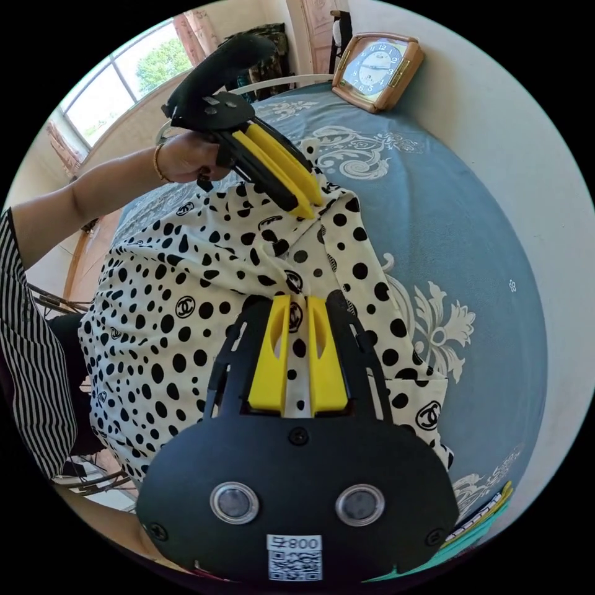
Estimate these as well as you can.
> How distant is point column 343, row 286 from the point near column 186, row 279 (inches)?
8.9
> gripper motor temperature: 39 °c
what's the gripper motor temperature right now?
the gripper motor is at 39 °c.
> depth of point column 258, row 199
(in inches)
9.0
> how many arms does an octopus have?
an octopus has eight arms.
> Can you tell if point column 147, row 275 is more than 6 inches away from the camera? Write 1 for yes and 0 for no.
1
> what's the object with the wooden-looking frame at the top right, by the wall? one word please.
clock
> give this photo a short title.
handling a polka dot cloth on a bed with yellow-jawed grippers.
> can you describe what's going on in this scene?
someone in a striped top is holding a black and yellow gripper over a white cloth with black dots, which is spread on a blue bed. another gripper with yellow jaws is in the foreground. there's a window on the left and a clock near the wall at the back.
